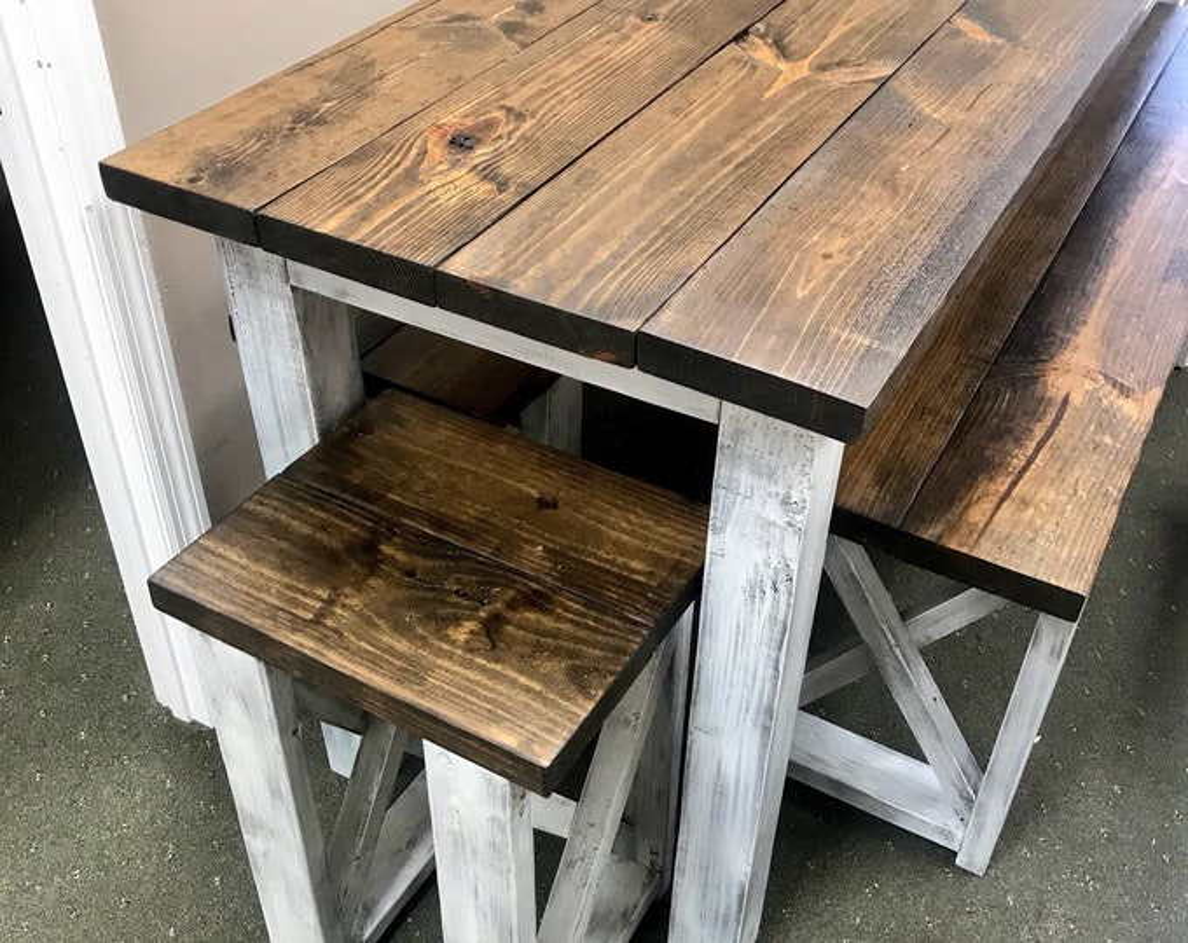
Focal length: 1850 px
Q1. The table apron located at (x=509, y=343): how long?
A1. 0.35 meters

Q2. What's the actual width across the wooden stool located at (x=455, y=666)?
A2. 0.40 meters

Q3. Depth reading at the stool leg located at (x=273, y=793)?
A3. 1.55 meters

